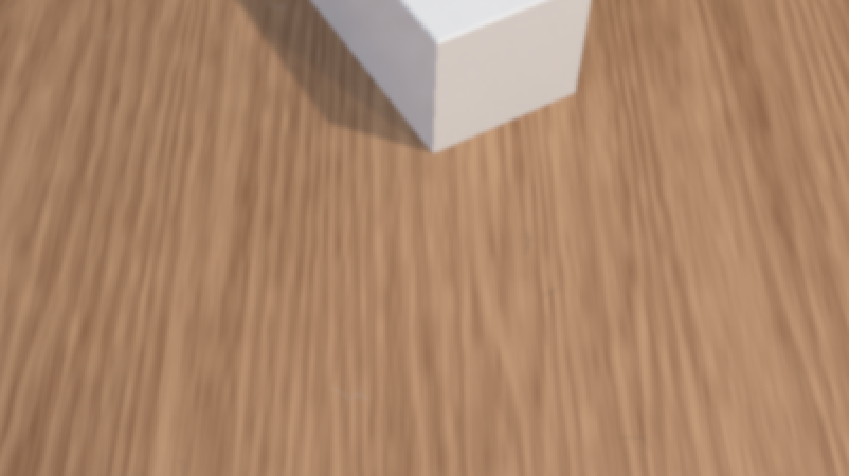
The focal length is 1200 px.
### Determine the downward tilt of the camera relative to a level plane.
approximately 52 degrees

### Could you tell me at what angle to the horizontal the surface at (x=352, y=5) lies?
approximately 90 degrees

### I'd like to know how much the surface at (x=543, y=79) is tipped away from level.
approximately 90 degrees

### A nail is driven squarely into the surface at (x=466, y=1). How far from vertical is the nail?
approximately 0 degrees

